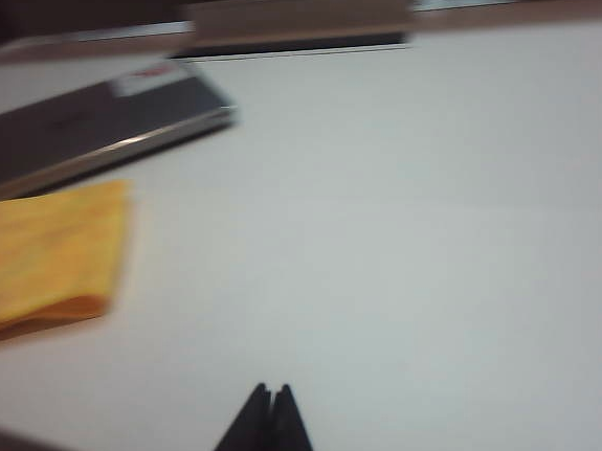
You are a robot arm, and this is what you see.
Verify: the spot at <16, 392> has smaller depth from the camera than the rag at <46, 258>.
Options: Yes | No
Yes
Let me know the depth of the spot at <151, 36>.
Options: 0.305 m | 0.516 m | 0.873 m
0.873 m
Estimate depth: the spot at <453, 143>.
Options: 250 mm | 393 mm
393 mm
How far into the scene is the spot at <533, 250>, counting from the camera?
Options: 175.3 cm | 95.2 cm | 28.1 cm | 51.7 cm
28.1 cm
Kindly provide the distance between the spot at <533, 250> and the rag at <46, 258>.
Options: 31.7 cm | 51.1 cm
31.7 cm
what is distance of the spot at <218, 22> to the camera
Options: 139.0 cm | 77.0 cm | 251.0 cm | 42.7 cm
77.0 cm
